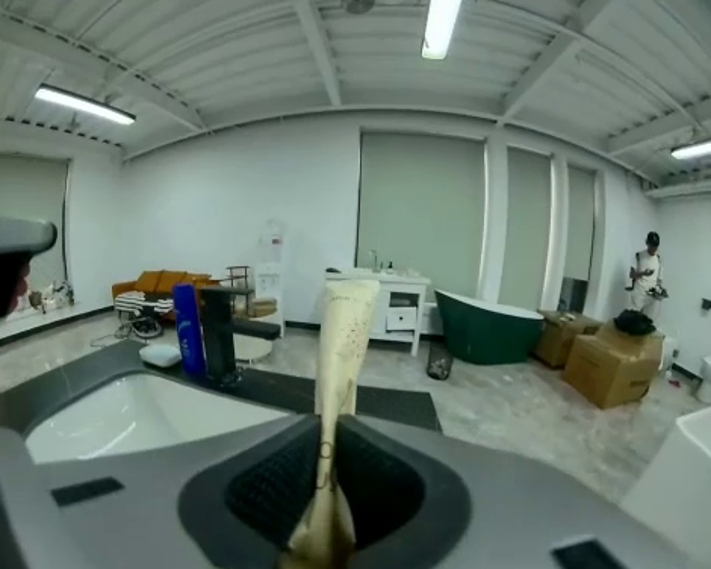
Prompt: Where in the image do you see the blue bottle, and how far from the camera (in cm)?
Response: [186, 329], 36 centimetres

